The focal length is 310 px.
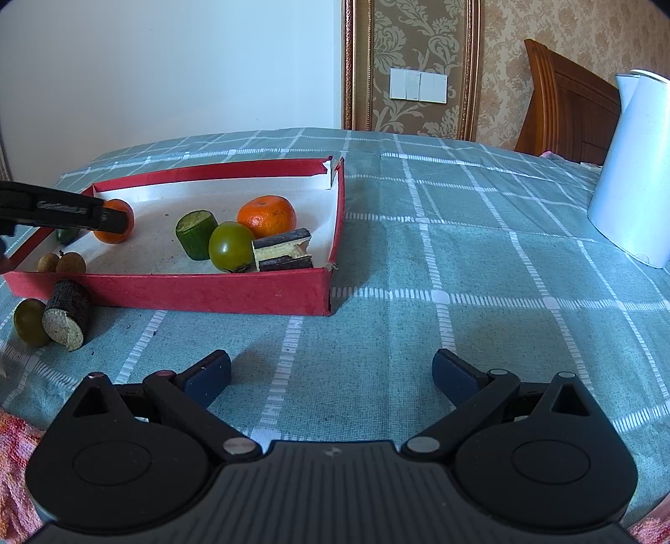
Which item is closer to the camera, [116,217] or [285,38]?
[116,217]

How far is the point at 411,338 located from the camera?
6.54 inches

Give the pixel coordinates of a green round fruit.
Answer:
(30, 322)

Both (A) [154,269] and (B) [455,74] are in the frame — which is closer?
(A) [154,269]

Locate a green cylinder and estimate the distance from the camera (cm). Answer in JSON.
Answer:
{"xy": [198, 233], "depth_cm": 20.8}

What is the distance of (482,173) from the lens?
390mm

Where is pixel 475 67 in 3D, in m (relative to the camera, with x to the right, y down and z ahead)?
(0.415, -0.613, 0.684)

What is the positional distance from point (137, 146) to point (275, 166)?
544 millimetres

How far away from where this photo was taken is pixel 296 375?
148 mm

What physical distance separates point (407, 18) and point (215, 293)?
845 mm

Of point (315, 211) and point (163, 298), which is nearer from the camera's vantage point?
point (163, 298)

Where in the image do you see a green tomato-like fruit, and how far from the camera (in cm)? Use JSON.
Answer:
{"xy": [231, 246], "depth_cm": 19.3}

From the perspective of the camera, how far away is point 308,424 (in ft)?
0.416

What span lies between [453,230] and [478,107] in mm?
800

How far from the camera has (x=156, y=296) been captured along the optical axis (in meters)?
0.168

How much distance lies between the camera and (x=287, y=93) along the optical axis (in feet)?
2.446

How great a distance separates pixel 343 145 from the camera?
473mm

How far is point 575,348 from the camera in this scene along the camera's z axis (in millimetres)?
151

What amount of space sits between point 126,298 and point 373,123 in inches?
30.34

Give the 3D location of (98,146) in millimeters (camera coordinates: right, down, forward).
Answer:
(-720, -409, 699)
